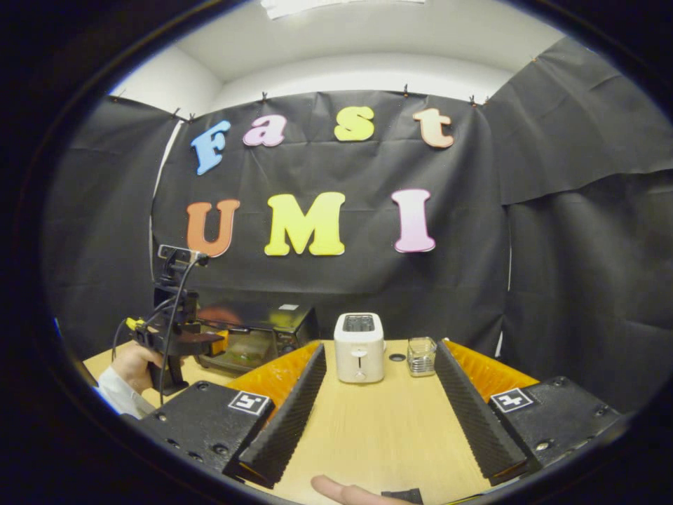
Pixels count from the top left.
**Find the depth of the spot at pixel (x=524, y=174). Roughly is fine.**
25 inches.

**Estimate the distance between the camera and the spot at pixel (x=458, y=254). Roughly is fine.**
34 inches.

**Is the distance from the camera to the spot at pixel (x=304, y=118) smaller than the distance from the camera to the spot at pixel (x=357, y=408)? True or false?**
False.

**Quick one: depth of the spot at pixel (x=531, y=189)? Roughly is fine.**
24 inches.

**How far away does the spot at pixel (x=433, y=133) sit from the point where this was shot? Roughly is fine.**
34 inches.

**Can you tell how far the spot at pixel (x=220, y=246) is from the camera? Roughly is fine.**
40 inches.

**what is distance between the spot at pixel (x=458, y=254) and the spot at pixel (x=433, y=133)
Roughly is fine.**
26 inches.

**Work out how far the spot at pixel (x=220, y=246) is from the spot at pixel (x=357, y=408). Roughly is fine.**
38 inches.

